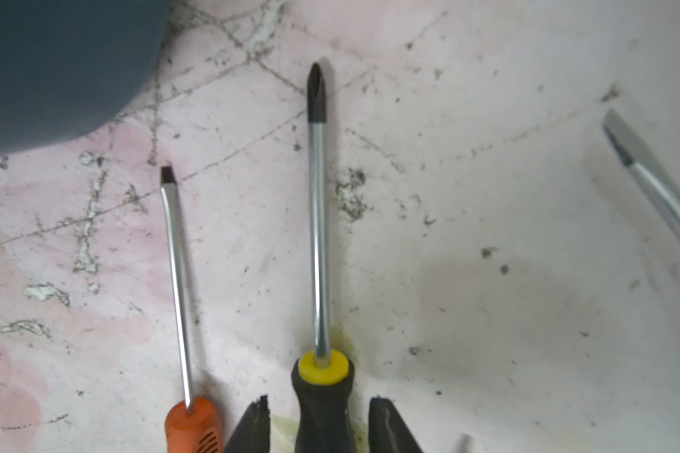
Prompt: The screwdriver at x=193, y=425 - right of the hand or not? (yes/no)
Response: No.

